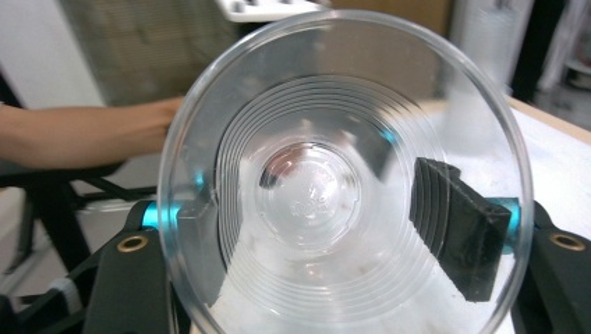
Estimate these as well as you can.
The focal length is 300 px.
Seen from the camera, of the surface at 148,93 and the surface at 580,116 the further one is the surface at 148,93.
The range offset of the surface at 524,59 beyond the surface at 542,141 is 67 centimeters.
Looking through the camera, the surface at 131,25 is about 207 centimeters away.
